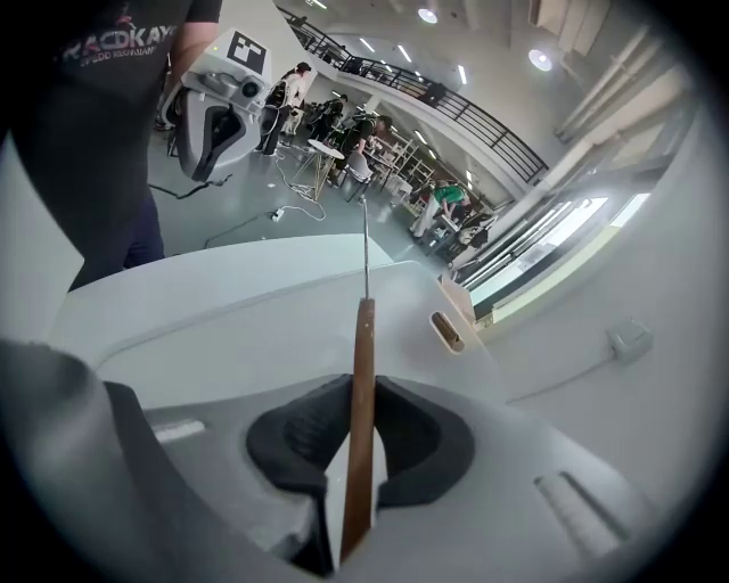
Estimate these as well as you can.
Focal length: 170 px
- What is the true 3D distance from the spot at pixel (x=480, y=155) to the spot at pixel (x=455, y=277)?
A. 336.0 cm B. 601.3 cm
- A
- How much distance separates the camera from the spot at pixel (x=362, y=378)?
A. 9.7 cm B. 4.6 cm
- A
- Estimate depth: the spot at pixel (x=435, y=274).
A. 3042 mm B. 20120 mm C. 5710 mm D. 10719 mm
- A
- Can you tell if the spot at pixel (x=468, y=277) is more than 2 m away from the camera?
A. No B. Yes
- B
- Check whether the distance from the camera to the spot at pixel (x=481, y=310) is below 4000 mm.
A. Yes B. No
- A
